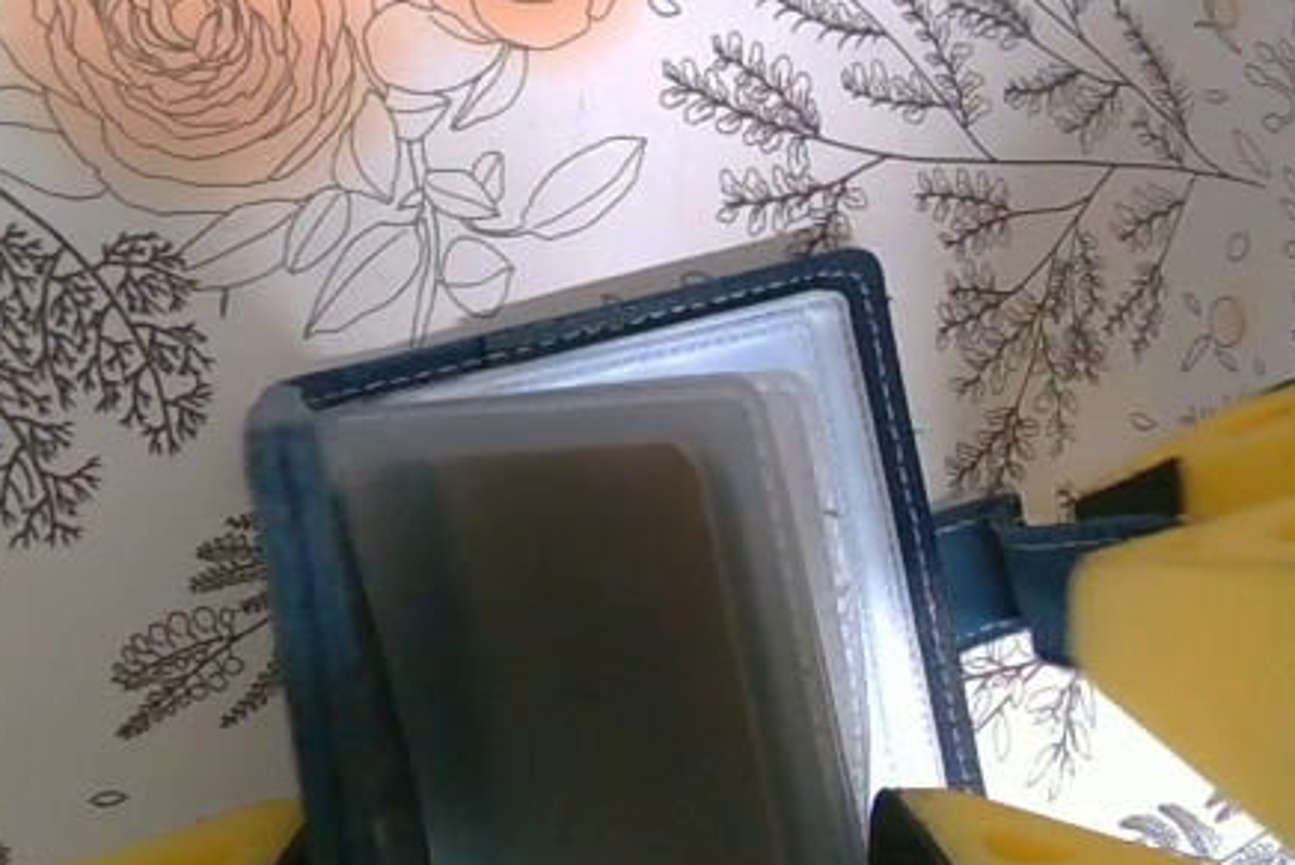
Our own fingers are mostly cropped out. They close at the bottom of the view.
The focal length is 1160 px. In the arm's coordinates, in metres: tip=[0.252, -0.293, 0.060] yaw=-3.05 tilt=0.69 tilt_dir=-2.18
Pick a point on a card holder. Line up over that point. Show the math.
Card holder: at (604, 595)
Spot straight below the gripper: (608, 844)
Error right in the picture: about -0.003 m
Error up in the picture: about 0.020 m
Picture right, in the arm's axes = (cos(yaw), sin(yaw)) = (cos(-3.05), sin(-3.05)) = (-0.996, -0.091)
Picture up, in the arm's axes = (-sin(yaw), cos(yaw)) = (0.091, -0.996)
Move = error right * picture right + error up * picture up = -0.003 * (-0.996, -0.091) + 0.020 * (0.091, -0.996) = (0.005, -0.020) m
Target = tip + move = (0.252, -0.293) + (0.005, -0.020) = (0.257, -0.313) m
Distance to move = sqrt(0.005^2 + (-0.020)^2) = 0.021 m
Already lined up (within 0.02 m)? 0.021 >= 0.02, so no
